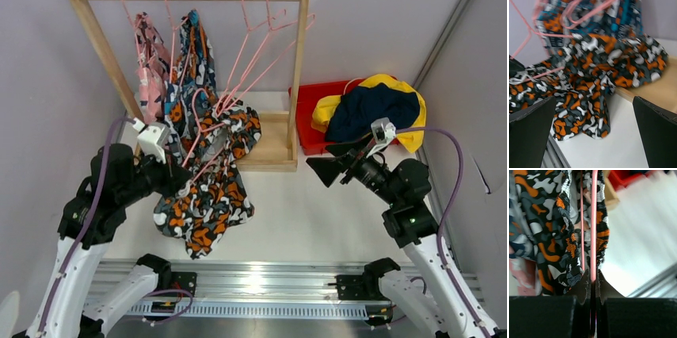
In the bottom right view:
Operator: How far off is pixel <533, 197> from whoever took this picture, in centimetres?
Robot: approximately 18.5cm
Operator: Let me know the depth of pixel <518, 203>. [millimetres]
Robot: approximately 177mm
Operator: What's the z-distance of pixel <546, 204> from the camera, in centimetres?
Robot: approximately 18.8cm
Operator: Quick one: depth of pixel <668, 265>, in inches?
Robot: approximately 21.2in
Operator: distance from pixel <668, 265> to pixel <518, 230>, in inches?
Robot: approximately 21.5in
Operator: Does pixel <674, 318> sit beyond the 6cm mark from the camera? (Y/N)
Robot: N
